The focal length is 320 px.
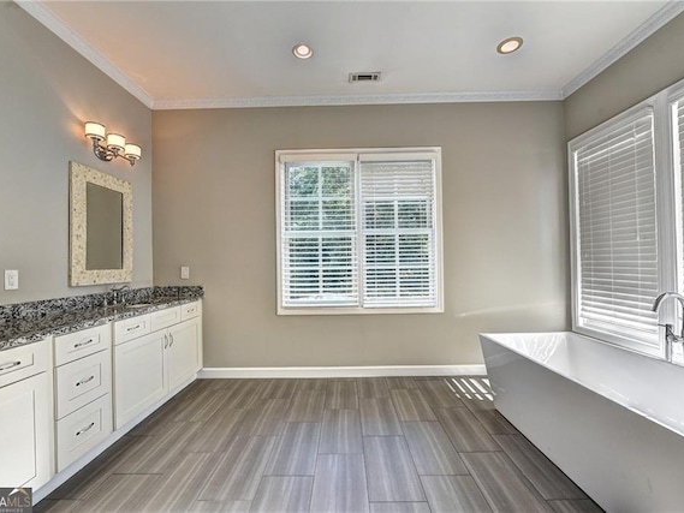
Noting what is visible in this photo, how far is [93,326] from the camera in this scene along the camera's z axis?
2.01 metres

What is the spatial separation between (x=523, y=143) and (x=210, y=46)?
10.6 feet

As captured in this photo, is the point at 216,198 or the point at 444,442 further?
the point at 216,198

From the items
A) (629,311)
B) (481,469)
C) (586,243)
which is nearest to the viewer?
(481,469)

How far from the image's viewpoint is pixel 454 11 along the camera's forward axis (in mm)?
2319

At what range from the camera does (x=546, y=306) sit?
3491 mm

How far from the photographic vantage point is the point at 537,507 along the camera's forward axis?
66.5 inches

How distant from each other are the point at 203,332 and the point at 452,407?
263 centimetres

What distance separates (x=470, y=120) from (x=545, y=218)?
1333mm

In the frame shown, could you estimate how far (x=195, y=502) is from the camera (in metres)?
1.72

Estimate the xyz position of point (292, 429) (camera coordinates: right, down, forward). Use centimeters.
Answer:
(-38, 133, 246)

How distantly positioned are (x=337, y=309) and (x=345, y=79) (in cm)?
233

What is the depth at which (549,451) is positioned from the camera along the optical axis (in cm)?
199

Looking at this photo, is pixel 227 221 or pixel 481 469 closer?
pixel 481 469

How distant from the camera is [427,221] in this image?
3.51 metres

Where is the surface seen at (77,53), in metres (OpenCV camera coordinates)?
(-2.12, -1.63, 2.55)

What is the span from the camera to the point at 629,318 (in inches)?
108

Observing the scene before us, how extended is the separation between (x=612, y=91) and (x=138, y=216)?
4.65m

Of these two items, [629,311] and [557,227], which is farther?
[557,227]

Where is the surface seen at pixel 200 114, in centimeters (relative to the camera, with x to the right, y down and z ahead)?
(-157, -157, 354)

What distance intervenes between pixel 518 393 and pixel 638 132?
228cm

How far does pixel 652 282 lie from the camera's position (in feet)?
8.20

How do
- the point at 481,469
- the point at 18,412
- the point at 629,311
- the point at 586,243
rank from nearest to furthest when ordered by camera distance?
1. the point at 18,412
2. the point at 481,469
3. the point at 629,311
4. the point at 586,243
